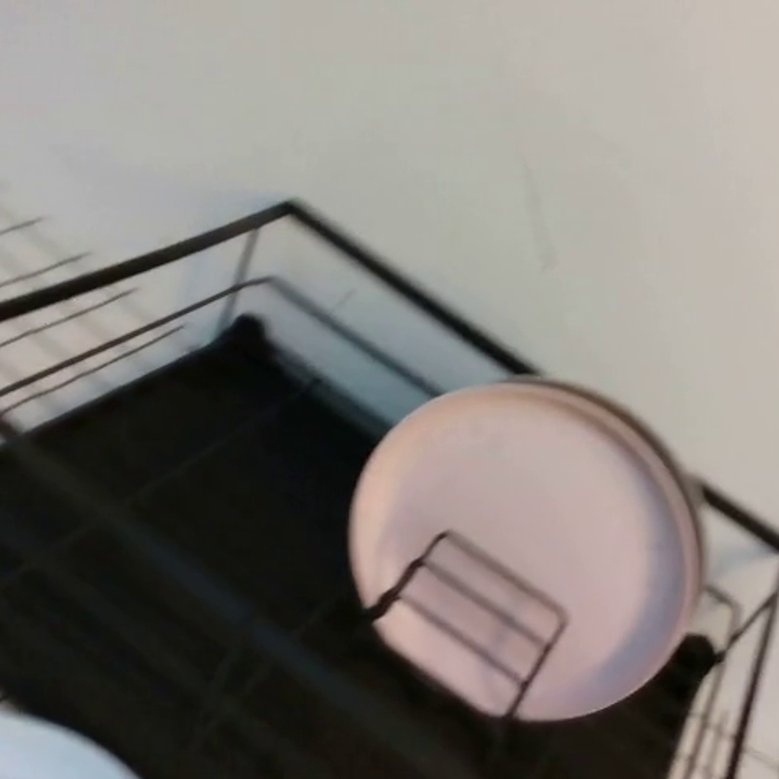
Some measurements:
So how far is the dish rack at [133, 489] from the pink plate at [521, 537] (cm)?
Approximately 22.8 cm

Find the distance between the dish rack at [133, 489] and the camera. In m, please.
Approximately 0.564 m

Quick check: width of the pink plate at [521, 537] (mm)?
Approximately 181 mm

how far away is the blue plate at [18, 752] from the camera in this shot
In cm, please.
Approximately 41.9 cm

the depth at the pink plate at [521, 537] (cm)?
Approximately 50.5 cm

